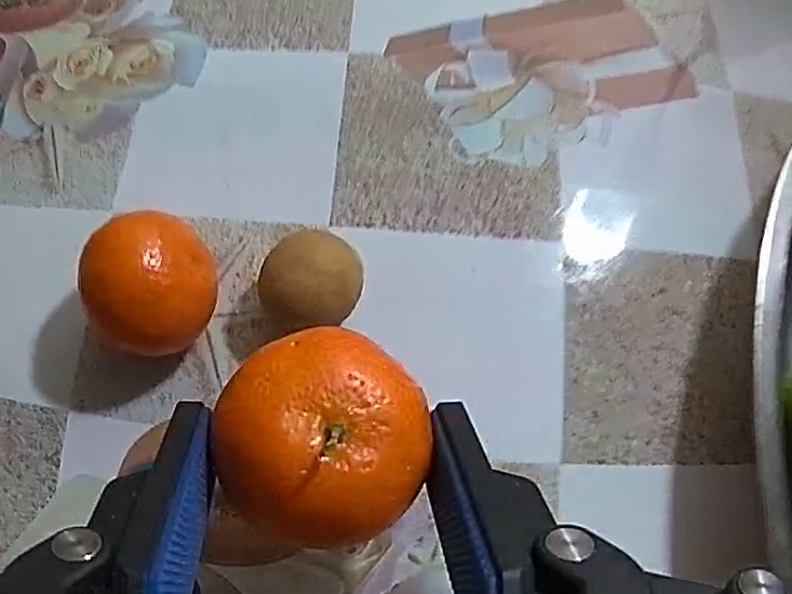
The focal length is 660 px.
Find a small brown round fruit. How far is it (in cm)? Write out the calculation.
Position in the image: (313, 275)
Opposite edges: (257, 280), (362, 280)
Apparent span = 362 − 257 = 105 px
True span ≈ 2.6 cm
Distance from the camera = focal length × true span ÷ apparent span = 660 × 2.6 ÷ 105 = 16.3 cm
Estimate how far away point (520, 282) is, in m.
0.18
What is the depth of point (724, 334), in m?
0.16
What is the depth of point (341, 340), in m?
0.11
